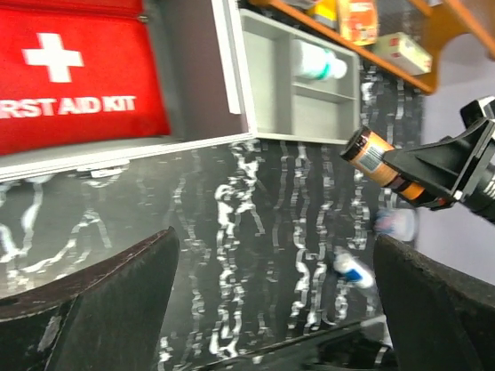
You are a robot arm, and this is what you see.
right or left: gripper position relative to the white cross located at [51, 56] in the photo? Right.
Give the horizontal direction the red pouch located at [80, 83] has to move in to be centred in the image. Right.
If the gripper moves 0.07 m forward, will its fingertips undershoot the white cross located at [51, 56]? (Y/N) Y.
